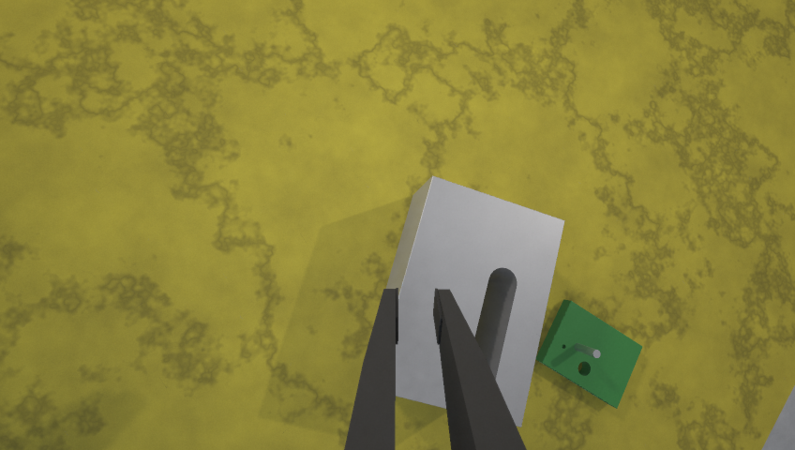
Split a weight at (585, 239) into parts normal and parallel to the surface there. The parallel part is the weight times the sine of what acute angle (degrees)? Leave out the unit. 0
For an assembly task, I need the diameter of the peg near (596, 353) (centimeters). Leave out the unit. 0.7
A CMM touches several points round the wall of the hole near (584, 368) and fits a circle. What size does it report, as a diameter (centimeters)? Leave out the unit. 1.3
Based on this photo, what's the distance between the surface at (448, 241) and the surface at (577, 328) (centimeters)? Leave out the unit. 17.8
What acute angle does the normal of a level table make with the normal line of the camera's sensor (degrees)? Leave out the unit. 11
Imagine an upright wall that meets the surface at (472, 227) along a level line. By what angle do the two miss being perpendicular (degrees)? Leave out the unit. 0
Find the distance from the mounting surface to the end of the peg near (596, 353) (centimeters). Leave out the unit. 2.4
